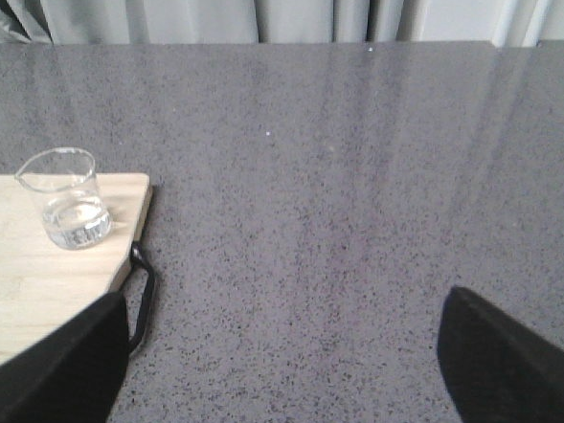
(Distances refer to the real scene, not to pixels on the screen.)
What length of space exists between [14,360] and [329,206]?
34.9 cm

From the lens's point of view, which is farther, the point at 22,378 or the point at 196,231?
the point at 196,231

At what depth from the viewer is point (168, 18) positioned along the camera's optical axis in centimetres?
67.5

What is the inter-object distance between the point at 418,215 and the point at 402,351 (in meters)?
0.138

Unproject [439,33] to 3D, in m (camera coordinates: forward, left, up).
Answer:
(0.698, -0.238, 0.269)

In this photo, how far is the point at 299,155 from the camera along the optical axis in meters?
0.477

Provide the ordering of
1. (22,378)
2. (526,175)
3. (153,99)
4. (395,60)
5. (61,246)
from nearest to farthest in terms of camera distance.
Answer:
(22,378) → (61,246) → (526,175) → (153,99) → (395,60)

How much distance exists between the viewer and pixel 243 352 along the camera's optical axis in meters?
0.311

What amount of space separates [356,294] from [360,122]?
0.245m

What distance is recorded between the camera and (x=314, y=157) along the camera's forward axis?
47.4 centimetres

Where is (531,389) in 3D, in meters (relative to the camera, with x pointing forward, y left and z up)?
(0.080, -0.042, -0.030)

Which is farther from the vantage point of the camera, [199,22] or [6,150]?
[199,22]

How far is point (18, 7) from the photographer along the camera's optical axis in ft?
2.069

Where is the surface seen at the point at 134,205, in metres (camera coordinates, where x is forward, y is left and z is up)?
(0.390, 0.122, 0.005)

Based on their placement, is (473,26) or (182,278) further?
(473,26)

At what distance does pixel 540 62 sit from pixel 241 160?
467mm

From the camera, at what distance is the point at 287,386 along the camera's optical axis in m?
0.294

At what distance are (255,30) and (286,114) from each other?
8.51 inches

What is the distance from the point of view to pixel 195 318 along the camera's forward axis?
330 mm

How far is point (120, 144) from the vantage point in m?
0.488

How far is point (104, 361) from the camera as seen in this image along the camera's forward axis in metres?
0.101

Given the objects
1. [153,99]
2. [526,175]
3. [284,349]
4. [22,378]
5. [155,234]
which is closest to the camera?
[22,378]

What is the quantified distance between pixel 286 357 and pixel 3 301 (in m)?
0.190
